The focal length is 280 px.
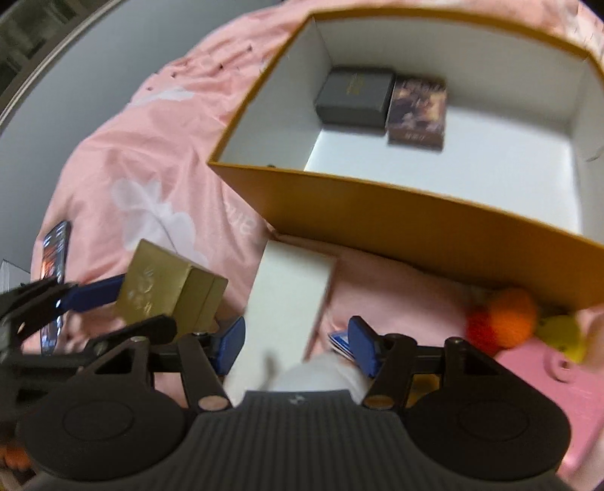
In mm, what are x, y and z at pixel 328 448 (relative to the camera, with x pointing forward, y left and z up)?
(42, -6, -34)

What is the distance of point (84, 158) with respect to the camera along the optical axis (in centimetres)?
25.2

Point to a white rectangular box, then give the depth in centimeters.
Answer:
(291,287), 21.9 centimeters

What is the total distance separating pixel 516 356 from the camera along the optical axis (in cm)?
14.4

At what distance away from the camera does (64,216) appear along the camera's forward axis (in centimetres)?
23.0

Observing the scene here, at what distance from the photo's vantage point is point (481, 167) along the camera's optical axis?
0.22 meters

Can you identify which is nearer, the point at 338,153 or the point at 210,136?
the point at 338,153

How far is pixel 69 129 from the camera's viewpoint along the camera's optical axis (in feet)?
2.64

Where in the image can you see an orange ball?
[509,317]

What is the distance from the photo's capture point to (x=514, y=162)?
0.20 m

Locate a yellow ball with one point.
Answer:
[562,336]

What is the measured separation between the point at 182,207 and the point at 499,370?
27.2 cm

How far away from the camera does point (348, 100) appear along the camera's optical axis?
9.91 inches

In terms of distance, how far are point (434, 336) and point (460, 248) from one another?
7.0 cm

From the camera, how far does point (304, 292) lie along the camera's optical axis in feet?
0.70

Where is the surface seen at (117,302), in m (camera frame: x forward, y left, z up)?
(0.165, 0.123, -0.032)

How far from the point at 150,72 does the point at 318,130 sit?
1.26m

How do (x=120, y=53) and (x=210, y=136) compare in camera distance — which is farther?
(x=120, y=53)

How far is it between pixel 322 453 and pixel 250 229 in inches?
8.66

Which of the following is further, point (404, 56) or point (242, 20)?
point (242, 20)
